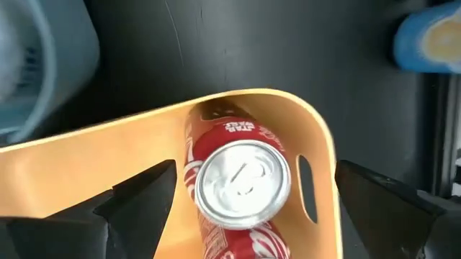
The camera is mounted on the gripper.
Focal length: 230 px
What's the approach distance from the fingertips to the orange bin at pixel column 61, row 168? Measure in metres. 0.100 m more.
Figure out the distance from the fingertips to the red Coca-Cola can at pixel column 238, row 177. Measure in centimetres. roughly 1.7 cm
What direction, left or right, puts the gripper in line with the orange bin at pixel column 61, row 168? Left, as far as I can tell.
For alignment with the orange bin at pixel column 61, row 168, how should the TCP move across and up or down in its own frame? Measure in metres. It's 0.176 m to the left and 0.056 m down in the gripper's frame.
